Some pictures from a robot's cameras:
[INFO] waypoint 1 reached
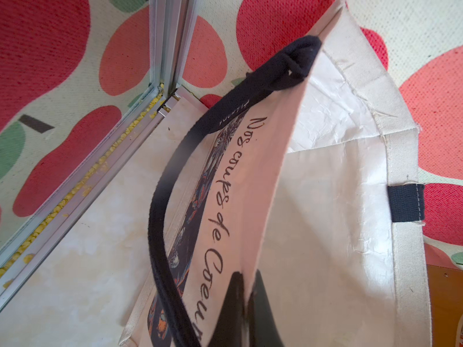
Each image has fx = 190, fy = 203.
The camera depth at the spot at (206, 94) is 365 mm.
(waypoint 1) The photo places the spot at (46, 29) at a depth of 146 mm.
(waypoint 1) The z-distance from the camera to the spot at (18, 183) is 223 mm.
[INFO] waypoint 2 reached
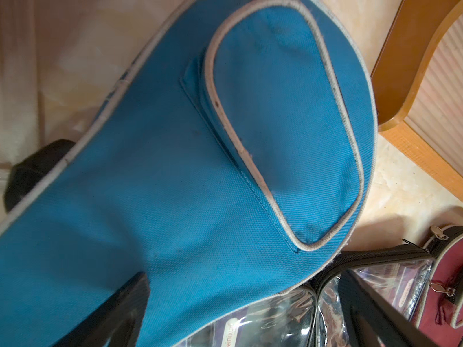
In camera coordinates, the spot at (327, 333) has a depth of 205 mm.
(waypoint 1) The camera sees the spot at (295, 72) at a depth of 103 mm.
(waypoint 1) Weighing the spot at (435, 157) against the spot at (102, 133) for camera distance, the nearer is the spot at (435, 157).
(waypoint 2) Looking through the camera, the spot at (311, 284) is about 195 mm away.
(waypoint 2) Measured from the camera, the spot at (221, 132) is 98 mm away.
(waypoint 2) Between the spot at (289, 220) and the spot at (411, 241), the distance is 271 mm.
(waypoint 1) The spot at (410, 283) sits 183 mm from the camera.
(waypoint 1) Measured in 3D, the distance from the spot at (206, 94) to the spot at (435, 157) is 354 mm.
